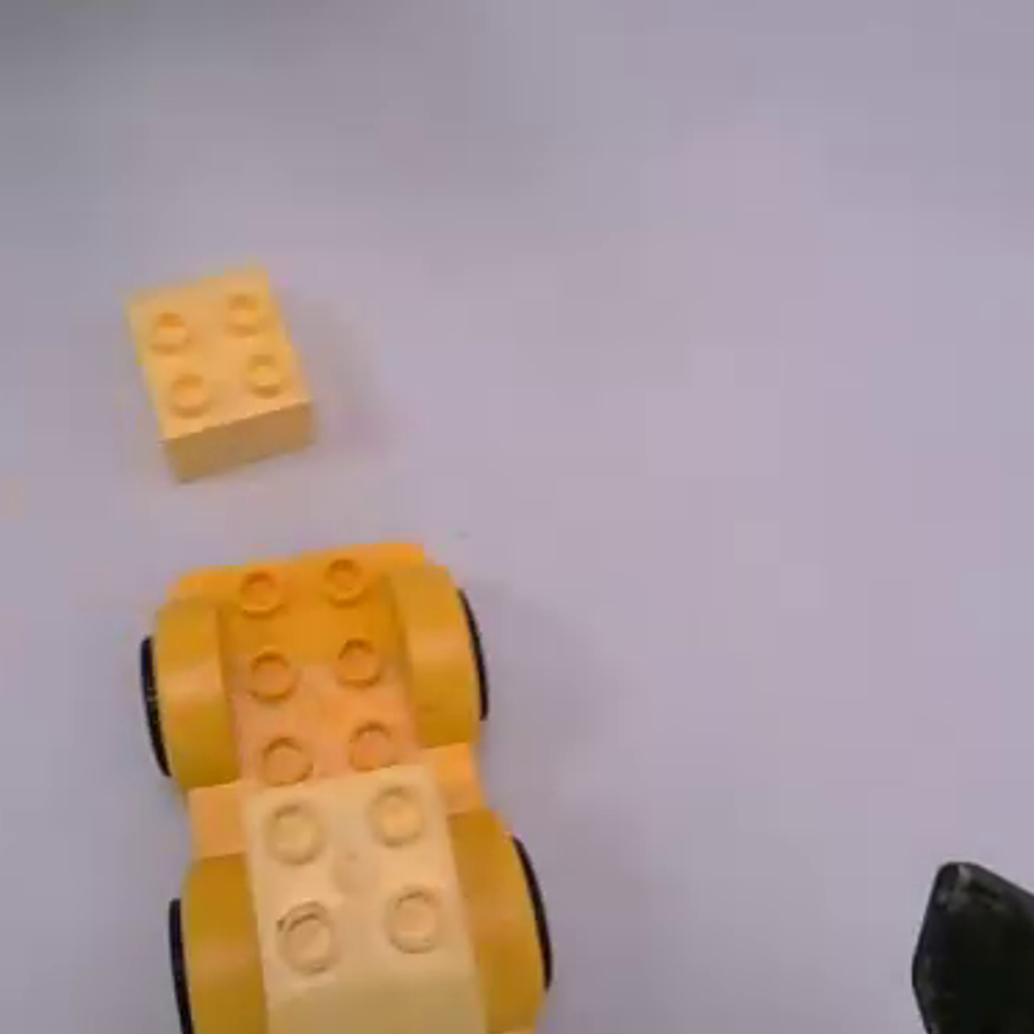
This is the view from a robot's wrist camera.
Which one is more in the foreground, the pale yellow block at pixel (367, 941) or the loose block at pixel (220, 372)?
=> The pale yellow block
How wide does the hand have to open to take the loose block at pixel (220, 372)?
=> Approx. 3.2 centimeters
